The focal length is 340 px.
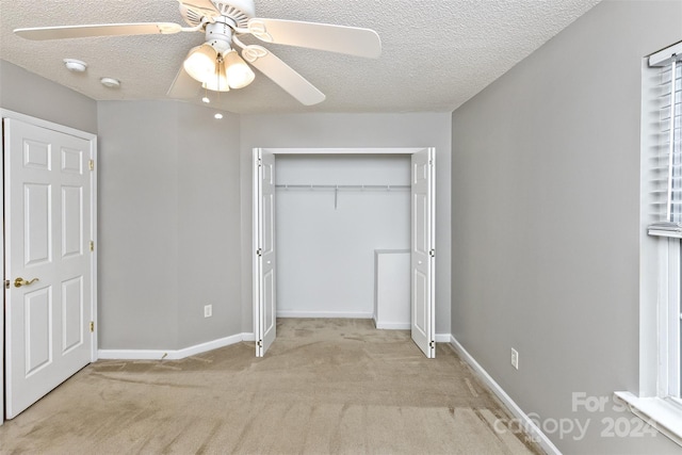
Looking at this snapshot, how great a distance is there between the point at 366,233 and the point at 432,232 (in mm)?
1284

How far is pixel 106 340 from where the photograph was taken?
11.0ft

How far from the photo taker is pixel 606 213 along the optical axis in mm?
1648

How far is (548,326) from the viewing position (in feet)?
6.87

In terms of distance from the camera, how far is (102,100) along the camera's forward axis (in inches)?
129

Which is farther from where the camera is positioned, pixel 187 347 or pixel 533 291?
pixel 187 347

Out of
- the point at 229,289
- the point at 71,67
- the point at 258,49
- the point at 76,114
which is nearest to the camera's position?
the point at 258,49

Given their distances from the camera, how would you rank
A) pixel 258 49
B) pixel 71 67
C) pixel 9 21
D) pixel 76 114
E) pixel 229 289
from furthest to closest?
pixel 229 289
pixel 76 114
pixel 71 67
pixel 9 21
pixel 258 49

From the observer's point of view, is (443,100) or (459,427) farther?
(443,100)

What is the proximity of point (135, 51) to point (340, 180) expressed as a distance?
2.61m

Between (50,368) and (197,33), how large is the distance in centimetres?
277

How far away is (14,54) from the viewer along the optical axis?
2316mm

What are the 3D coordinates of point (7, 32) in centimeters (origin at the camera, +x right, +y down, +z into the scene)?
(-196, -115, 202)

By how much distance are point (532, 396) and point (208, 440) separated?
2088mm

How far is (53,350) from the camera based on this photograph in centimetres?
275

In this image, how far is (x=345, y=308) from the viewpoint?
4520 millimetres

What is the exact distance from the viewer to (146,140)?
3301mm

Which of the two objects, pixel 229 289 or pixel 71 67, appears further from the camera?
pixel 229 289

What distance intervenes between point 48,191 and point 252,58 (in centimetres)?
224

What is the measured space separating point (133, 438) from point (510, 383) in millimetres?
2566

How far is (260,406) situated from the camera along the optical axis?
2521 mm

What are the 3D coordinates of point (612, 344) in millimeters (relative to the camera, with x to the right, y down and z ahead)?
(1278, 552, 1623)

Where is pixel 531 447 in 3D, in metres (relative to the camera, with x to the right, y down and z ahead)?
(1.16, 1.34, 2.10)
